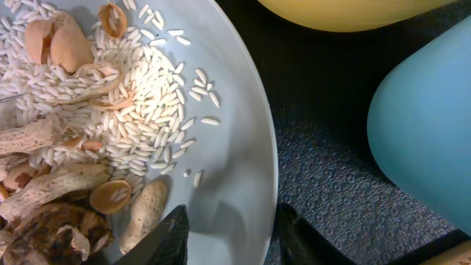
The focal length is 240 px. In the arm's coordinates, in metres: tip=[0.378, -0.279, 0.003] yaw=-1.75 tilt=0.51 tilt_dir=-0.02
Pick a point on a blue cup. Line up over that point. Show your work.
Blue cup: at (427, 132)
Where the gripper would land: (233, 217)
Offset right in the picture ≈ 0.047 m
Offset up in the picture ≈ 0.033 m
Picture right, in the arm's axes = (cos(yaw), sin(yaw)) = (cos(-1.75), sin(-1.75)) = (-0.178, -0.984)
Picture up, in the arm's axes = (-sin(yaw), cos(yaw)) = (0.984, -0.178)
Move = offset right × picture right + offset up × picture up = 0.047 × (-0.178, -0.984) + 0.033 × (0.984, -0.178) = (0.024, -0.052) m
Target = tip + move = (0.378, -0.279) + (0.024, -0.052) = (0.402, -0.331) m
Length of the move = √(0.024² + (-0.052)²) = 0.057 m
Lined up to begin with (within 0.02 m)? 0.057 ≥ 0.02, so no
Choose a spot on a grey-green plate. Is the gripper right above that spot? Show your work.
Grey-green plate: at (239, 125)
Where the gripper would land: (233, 217)
Offset right in the picture ≈ 0.001 m
Offset up in the picture ≈ 0.037 m
Picture right, in the arm's axes = (cos(yaw), sin(yaw)) = (cos(-1.75), sin(-1.75)) = (-0.178, -0.984)
Picture up, in the arm's axes = (-sin(yaw), cos(yaw)) = (0.984, -0.178)
Move = offset right × picture right + offset up × picture up = 0.001 × (-0.178, -0.984) + 0.037 × (0.984, -0.178) = (0.036, -0.008) m
Target = tip + move = (0.378, -0.279) + (0.036, -0.008) = (0.414, -0.287) m
Length of the move = √(0.036² + (-0.008)²) = 0.037 m
Lined up (within 0.02 m)? 0.037 ≥ 0.02, so no
